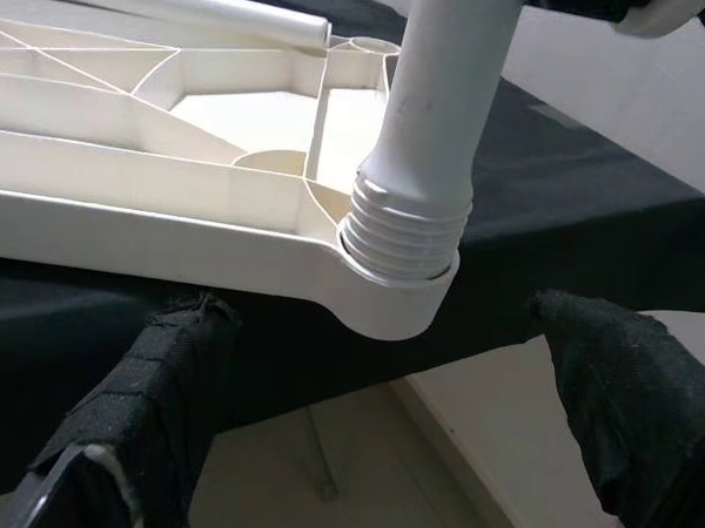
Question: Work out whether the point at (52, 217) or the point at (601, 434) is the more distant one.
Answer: The point at (52, 217).

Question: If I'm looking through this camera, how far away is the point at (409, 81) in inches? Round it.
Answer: 6 inches.

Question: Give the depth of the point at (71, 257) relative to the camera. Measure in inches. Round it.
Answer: 7 inches.

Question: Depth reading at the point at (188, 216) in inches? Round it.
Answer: 8 inches.

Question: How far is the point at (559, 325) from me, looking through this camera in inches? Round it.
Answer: 4 inches.

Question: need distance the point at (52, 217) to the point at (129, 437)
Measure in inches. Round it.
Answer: 6 inches.

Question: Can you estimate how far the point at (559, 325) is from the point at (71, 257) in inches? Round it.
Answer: 7 inches.

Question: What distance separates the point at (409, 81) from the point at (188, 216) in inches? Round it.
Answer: 4 inches.

